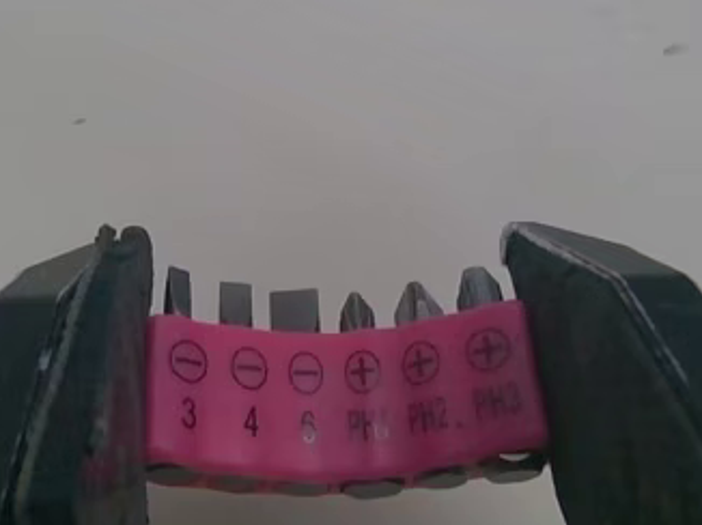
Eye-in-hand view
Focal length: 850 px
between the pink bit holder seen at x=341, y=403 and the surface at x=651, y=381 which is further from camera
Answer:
the pink bit holder seen at x=341, y=403
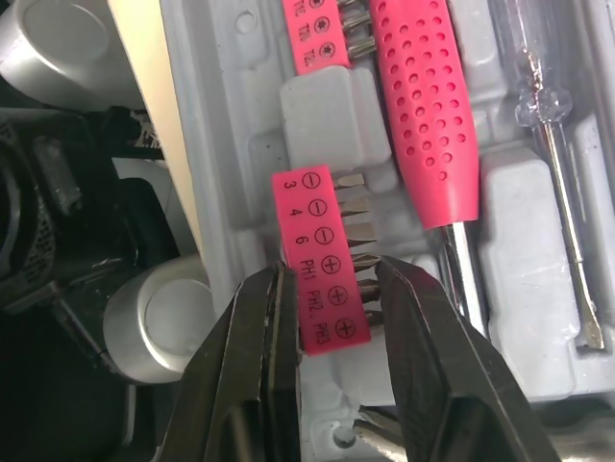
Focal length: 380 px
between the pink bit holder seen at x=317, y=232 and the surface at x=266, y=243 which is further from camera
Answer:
the surface at x=266, y=243
